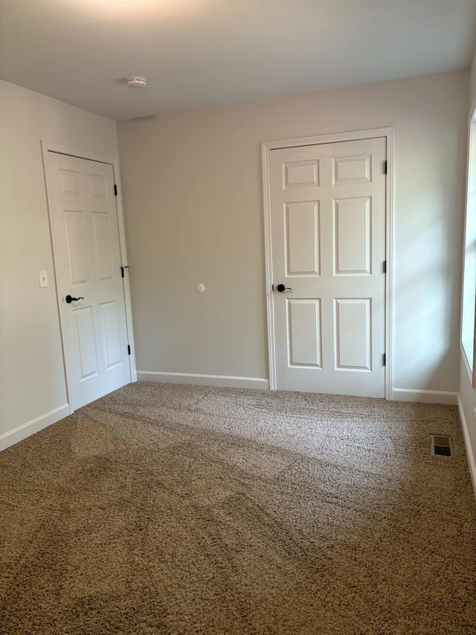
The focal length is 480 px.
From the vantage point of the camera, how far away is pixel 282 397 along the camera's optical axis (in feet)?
13.3

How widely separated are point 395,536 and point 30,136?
3422mm

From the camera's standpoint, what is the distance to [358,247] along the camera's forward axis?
3.79 m

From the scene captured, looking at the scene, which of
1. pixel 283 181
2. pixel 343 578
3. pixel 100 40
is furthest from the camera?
pixel 283 181

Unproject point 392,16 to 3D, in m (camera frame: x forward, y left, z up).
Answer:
(2.49, -0.81, 1.58)

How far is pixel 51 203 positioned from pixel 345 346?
2.58 meters

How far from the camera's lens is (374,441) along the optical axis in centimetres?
313

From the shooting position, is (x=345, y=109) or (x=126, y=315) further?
(x=126, y=315)

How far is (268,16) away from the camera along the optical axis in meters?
2.44

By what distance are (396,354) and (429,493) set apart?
1501 millimetres

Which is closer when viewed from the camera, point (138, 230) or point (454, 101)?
point (454, 101)

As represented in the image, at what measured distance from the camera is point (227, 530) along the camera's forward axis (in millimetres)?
2252

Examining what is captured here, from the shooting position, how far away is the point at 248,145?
157 inches

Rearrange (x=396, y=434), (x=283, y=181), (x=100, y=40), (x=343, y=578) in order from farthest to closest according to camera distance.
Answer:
(x=283, y=181) → (x=396, y=434) → (x=100, y=40) → (x=343, y=578)

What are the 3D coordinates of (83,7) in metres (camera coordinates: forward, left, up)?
(2.24, 0.73, 1.46)

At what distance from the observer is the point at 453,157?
11.3 ft

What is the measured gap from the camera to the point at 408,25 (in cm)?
261

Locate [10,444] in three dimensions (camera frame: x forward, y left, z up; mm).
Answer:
(3279, 1573, -877)

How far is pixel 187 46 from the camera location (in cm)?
275

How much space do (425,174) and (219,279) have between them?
1866 mm

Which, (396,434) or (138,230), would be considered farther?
(138,230)

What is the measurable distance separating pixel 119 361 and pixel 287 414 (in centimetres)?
175

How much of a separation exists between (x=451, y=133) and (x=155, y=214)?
252 centimetres
